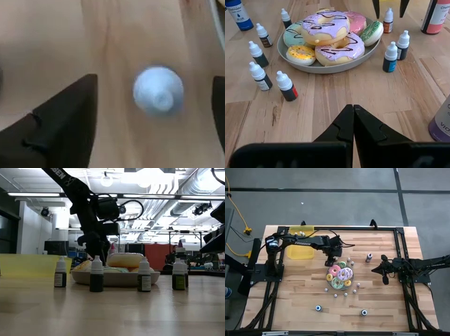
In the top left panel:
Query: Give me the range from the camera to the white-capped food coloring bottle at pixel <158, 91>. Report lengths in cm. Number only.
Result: 9.3
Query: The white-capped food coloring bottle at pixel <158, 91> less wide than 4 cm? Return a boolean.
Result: True
